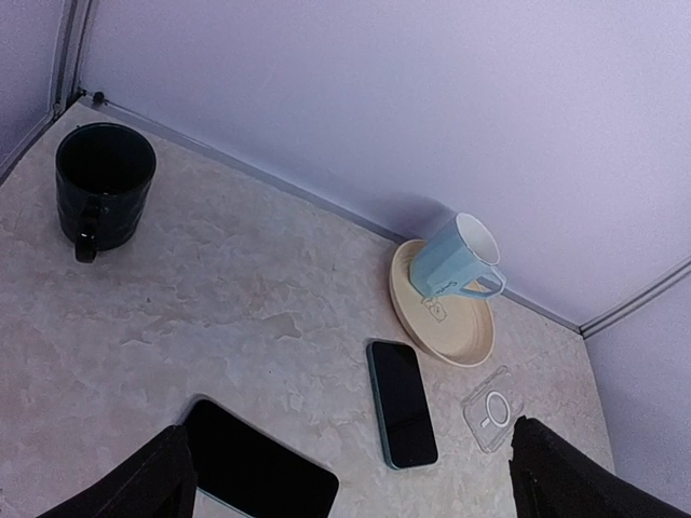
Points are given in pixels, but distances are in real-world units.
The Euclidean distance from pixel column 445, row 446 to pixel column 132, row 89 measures 58.8 centimeters.
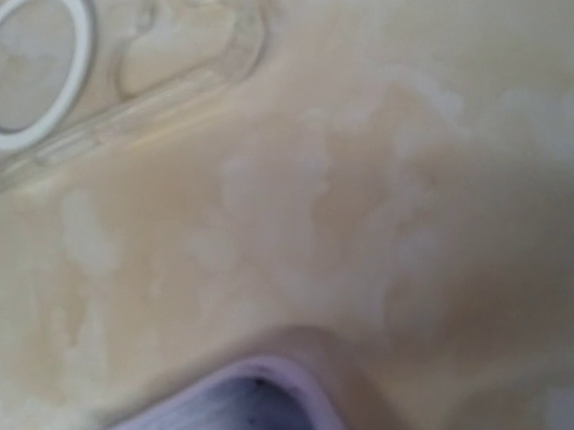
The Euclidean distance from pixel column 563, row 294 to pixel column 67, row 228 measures 12.3 centimeters.
